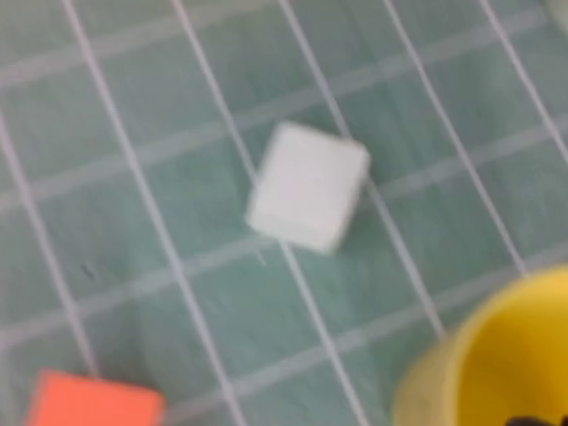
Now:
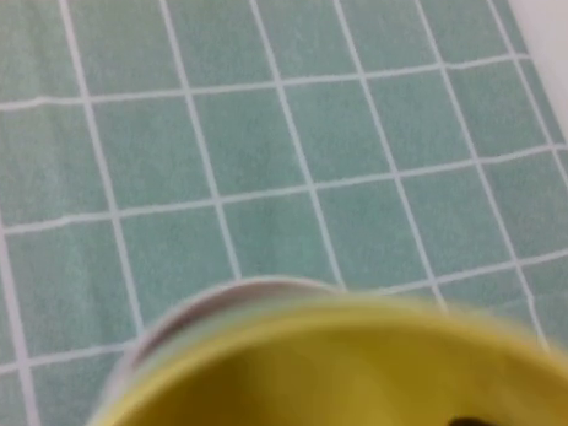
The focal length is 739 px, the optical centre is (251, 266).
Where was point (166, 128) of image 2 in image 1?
out of view
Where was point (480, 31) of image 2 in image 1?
out of view
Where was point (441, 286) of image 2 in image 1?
out of view
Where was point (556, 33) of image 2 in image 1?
out of view
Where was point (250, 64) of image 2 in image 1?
out of view
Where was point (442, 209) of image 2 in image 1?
out of view
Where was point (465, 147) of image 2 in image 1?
out of view
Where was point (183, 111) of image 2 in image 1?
out of view
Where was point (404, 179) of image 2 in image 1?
out of view
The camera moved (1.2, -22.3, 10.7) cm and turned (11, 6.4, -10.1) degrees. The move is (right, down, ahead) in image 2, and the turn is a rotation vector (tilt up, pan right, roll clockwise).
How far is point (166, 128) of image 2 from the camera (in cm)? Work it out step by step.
Same point in image 1: out of view, so can't triangulate
Estimated depth ~ 30.3 cm
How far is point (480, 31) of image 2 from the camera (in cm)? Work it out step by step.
Same point in image 1: out of view, so can't triangulate
Estimated depth ~ 36.5 cm
